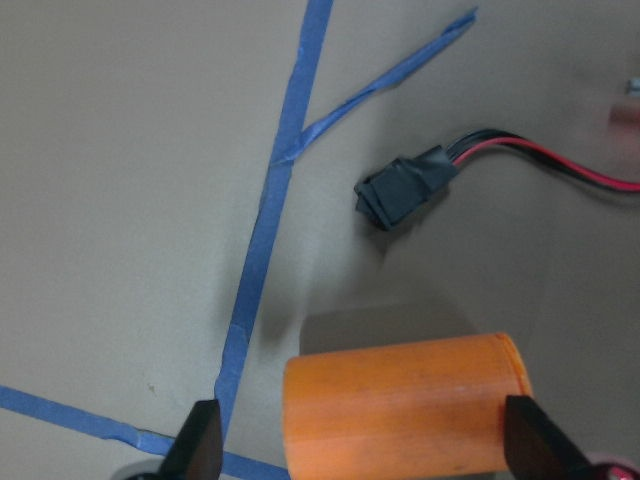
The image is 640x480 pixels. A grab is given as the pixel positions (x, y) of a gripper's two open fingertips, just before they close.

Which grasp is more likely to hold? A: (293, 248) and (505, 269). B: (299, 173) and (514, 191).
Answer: B

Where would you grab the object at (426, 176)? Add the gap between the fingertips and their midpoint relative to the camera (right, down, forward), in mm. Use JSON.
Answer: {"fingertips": [[370, 140], [437, 228]], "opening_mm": 43, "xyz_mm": [32, -22, 181]}

